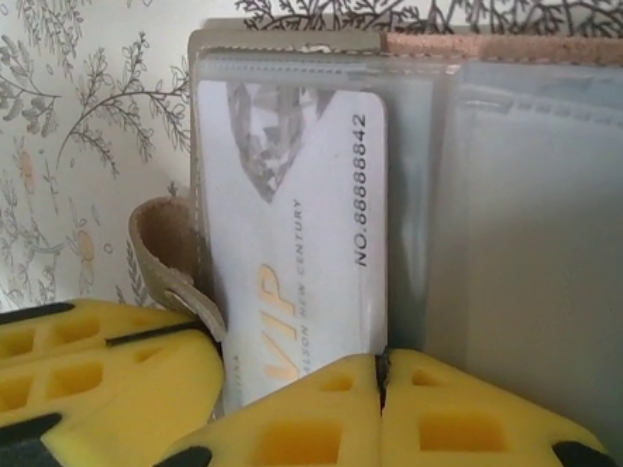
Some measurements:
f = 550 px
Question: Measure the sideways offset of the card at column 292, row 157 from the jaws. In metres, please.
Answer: left by 0.016

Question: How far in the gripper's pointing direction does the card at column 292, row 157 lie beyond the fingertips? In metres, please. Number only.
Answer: 0.021

